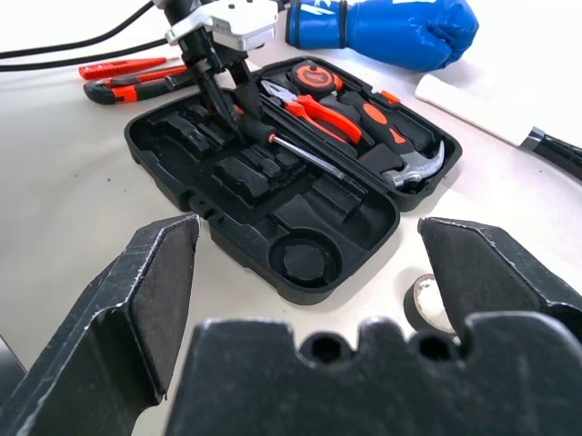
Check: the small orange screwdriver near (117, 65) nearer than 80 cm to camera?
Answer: yes
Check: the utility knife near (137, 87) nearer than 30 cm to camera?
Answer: no
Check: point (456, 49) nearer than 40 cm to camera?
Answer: no
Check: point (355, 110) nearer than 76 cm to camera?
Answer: yes
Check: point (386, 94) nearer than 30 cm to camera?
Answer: no
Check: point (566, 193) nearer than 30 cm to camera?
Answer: no
